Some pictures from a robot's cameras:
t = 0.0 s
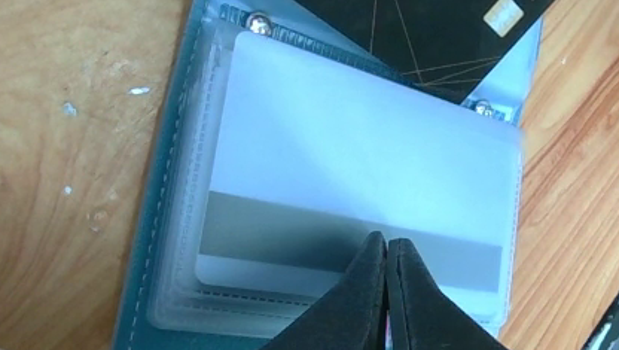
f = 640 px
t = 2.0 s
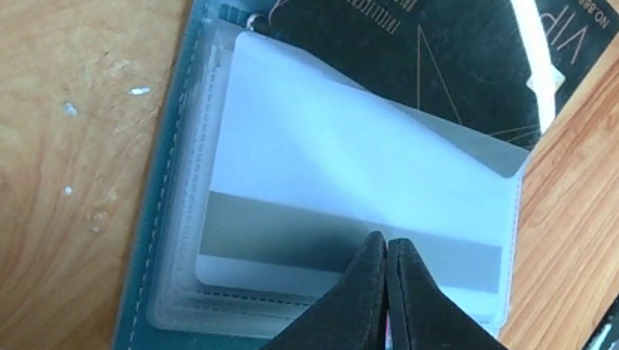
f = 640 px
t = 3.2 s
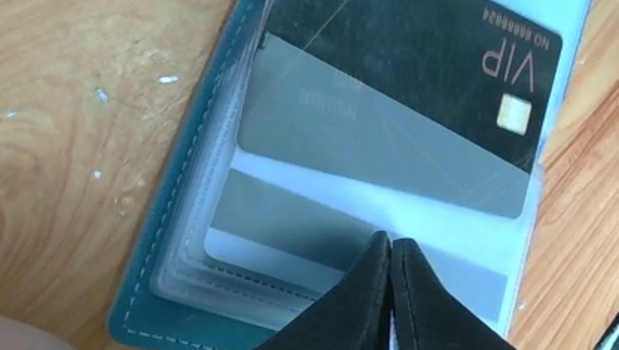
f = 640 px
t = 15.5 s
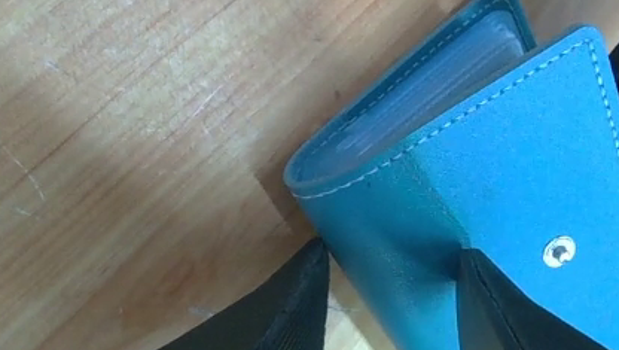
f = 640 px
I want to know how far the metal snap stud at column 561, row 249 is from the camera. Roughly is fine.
Roughly 0.15 m.
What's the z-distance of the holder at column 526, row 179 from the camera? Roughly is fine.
Its depth is about 0.14 m.
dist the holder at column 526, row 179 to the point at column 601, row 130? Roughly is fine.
It comes to 0.02 m.
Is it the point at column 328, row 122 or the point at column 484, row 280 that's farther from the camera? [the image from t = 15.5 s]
My answer is the point at column 328, row 122.
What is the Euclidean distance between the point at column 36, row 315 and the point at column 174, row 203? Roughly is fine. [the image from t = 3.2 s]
Best guess: 0.03 m.
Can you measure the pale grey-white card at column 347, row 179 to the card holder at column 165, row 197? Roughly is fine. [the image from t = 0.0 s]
It's about 0.04 m.
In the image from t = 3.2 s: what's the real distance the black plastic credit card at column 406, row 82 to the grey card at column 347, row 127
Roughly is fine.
roughly 0.02 m
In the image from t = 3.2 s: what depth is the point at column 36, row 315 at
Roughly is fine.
Estimated at 0.14 m.
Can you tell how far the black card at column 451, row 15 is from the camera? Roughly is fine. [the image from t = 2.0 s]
0.14 m, roughly.
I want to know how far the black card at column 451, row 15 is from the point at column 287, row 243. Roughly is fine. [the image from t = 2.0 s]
It comes to 0.06 m.
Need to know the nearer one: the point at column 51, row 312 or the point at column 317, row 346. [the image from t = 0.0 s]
The point at column 317, row 346, it seems.
